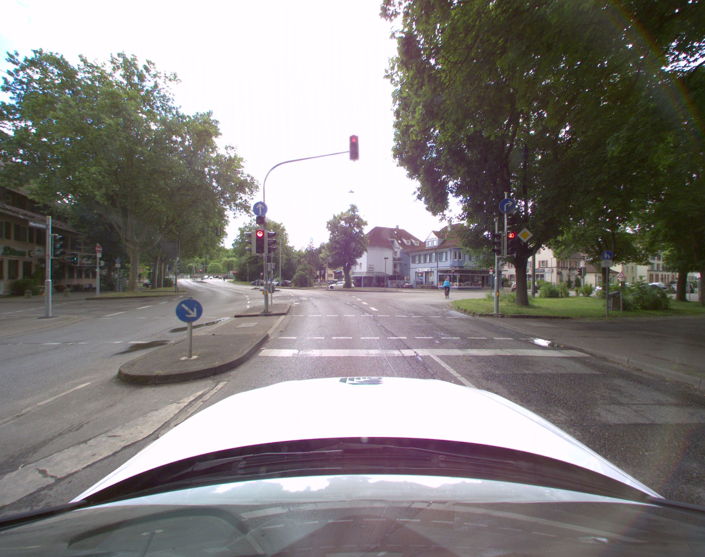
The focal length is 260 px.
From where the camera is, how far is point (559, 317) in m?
11.1

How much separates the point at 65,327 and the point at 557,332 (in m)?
15.5

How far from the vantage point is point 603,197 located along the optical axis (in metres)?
9.86

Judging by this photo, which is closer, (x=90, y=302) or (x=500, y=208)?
(x=500, y=208)

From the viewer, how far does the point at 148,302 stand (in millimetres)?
18460

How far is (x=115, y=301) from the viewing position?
18.8 meters

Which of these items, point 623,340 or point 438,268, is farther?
point 438,268

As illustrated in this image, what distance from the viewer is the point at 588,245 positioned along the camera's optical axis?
2565 centimetres

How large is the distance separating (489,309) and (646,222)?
50.4 ft

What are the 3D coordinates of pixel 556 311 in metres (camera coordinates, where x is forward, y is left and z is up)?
(12.75, -9.59, -1.65)

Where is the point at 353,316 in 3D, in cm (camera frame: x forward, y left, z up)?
(1039, 17, -154)

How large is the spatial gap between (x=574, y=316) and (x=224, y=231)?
38908mm

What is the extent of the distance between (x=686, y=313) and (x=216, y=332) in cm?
2095

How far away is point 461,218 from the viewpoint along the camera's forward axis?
17.0 meters

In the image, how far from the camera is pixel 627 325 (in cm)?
916

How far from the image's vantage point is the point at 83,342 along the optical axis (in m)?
6.55

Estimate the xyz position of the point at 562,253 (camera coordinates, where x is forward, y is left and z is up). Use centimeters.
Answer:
(2275, -1769, 195)

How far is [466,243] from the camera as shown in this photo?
15.0 meters

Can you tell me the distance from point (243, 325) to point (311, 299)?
11.2m

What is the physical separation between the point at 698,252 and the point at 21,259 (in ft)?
165

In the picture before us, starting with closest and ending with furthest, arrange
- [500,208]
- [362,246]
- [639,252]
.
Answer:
[500,208] < [639,252] < [362,246]

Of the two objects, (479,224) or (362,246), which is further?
(362,246)

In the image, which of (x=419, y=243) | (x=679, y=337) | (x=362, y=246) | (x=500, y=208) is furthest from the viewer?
(x=419, y=243)
